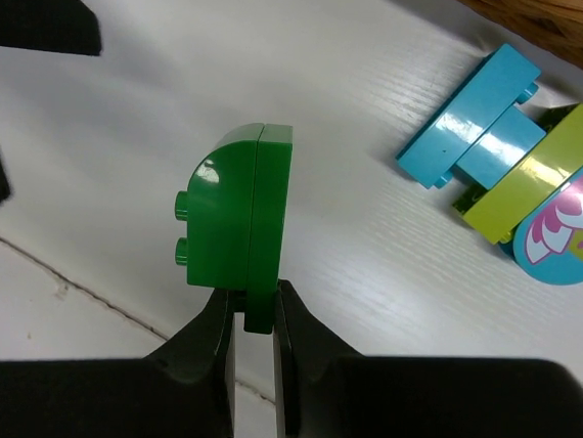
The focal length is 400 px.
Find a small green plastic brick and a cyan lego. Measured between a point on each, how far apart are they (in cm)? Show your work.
Small green plastic brick: at (231, 206), depth ≈ 11.5 cm
Cyan lego: at (502, 83), depth ≈ 16.4 cm
Offset in the image plane ≈ 12.0 cm
Depth offset = 16.4 - 11.5 = 4.9 cm
Distance = √(offset in the image plane² + depth offset²) = √(12.0² + 4.9²) = 13.0 cm
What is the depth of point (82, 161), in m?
0.260
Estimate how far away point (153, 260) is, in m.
0.262
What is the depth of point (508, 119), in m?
0.166
